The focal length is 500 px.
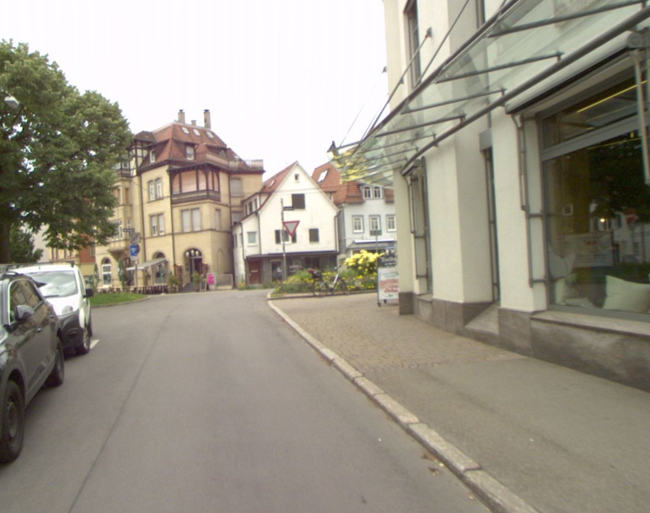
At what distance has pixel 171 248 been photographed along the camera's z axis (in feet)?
140

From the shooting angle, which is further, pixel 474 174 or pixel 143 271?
pixel 143 271

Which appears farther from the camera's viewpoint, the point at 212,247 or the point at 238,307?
the point at 212,247

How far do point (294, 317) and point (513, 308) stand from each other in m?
7.24

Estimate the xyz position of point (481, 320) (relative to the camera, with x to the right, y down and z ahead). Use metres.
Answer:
(2.32, 1.00, 8.32)

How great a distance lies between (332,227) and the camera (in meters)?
42.3

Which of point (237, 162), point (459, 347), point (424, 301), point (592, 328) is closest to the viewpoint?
point (592, 328)

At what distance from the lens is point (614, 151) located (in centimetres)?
563

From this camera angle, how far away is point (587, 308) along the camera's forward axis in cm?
662

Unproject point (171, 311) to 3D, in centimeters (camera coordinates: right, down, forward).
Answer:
(-561, 197, 1700)

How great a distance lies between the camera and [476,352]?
25.7ft

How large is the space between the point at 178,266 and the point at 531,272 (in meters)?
39.0

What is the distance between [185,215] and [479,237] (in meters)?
37.1

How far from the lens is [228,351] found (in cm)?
882

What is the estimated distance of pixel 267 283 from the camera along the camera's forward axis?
36666mm

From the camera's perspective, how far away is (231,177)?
4643 centimetres

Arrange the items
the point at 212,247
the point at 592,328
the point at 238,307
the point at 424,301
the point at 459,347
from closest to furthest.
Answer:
the point at 592,328
the point at 459,347
the point at 424,301
the point at 238,307
the point at 212,247

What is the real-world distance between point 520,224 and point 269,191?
3736 cm

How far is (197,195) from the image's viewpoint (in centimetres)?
4172

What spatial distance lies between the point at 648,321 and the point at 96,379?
664 centimetres

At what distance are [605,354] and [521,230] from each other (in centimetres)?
188

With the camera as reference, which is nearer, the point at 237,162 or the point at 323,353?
the point at 323,353

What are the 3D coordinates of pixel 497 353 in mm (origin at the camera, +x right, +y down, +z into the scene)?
(2240, 1343, 7315)
